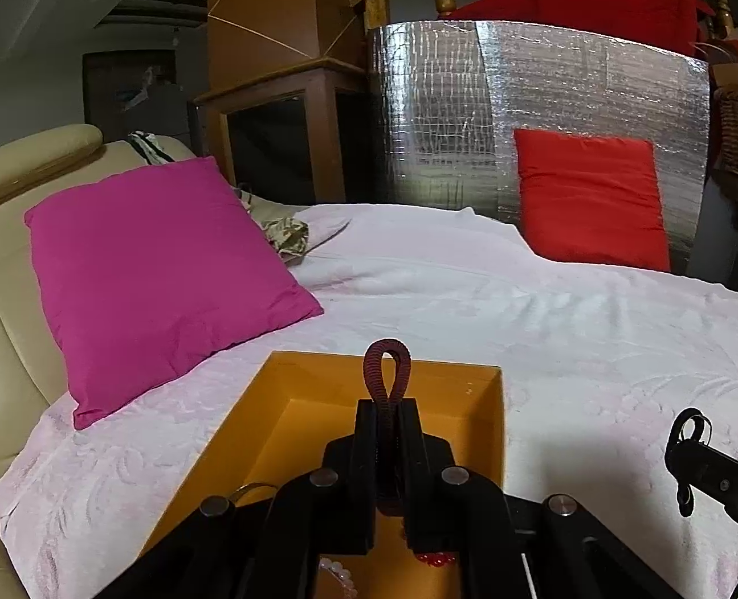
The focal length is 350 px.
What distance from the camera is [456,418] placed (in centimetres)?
28.5

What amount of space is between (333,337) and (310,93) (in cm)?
66.0

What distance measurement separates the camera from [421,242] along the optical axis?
600 millimetres

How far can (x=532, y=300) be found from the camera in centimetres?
47.8

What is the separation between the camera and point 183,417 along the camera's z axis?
0.330 m

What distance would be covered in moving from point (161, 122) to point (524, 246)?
4370 millimetres

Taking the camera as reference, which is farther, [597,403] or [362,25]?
[362,25]

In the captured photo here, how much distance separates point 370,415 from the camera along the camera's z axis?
4.22 inches

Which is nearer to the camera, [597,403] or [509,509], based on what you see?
[509,509]

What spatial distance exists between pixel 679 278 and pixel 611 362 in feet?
1.416

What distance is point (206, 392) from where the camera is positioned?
1.202 feet

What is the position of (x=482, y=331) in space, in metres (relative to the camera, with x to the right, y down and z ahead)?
(0.142, 0.039, 0.421)

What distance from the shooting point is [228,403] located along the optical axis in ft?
1.144

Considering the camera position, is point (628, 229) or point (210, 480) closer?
point (210, 480)

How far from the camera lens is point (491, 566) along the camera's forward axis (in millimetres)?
45

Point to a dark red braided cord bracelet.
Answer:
[386, 370]

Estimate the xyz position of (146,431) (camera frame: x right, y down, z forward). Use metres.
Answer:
(-0.247, 0.141, 0.309)

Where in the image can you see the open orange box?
(487,430)

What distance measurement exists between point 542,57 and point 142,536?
1175 mm
